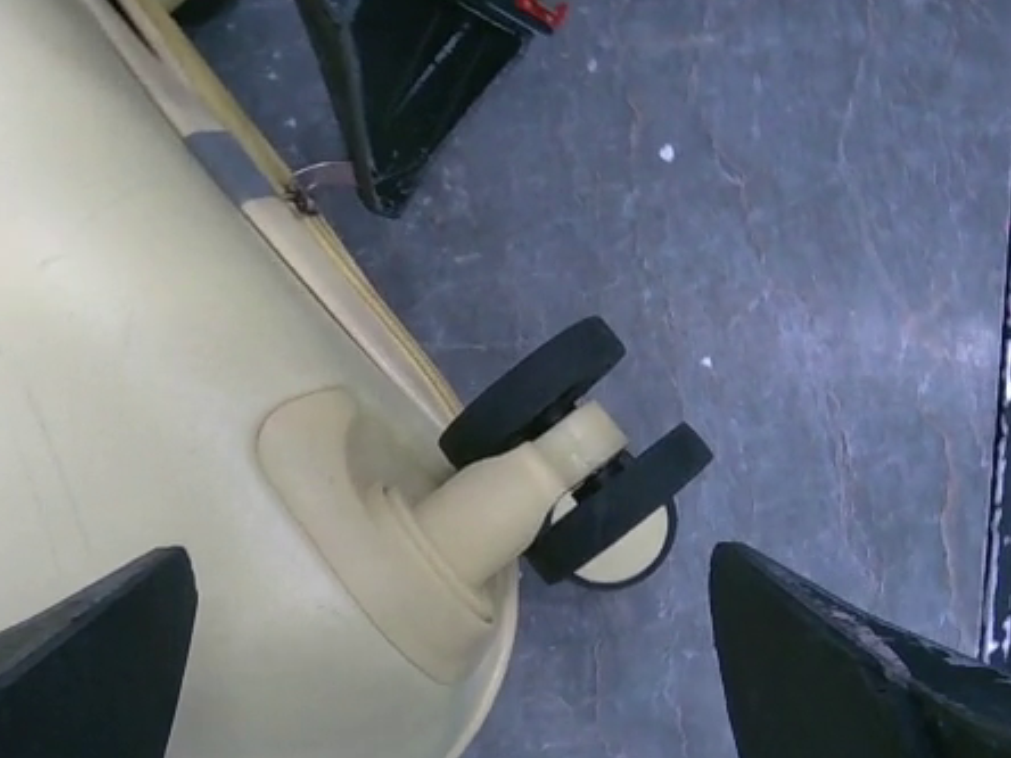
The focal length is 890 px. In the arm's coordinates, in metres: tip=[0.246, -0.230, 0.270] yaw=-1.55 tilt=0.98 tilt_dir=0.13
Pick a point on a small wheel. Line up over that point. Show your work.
Small wheel: pixel (545, 385)
Where the gripper would land: (489, 553)
Offset right in the picture ≈ 0.013 m
Offset up in the picture ≈ 0.040 m
Picture right, in the arm's axes = (cos(yaw), sin(yaw)) = (cos(-1.55), sin(-1.55)) = (0.021, -1.000)
Picture up, in the arm's axes = (-sin(yaw), cos(yaw)) = (1.000, 0.021)
Move = offset right * picture right + offset up * picture up = 0.013 * (0.021, -1.000) + 0.040 * (1.000, 0.021) = (0.040, -0.012) m
New position = tip + move = (0.246, -0.230) + (0.040, -0.012) = (0.286, -0.242) m
Distance to move = sqrt(0.040^2 + (-0.012)^2) = 0.042 m
Already lined up (within 0.02 m)? 0.042 >= 0.02, so no
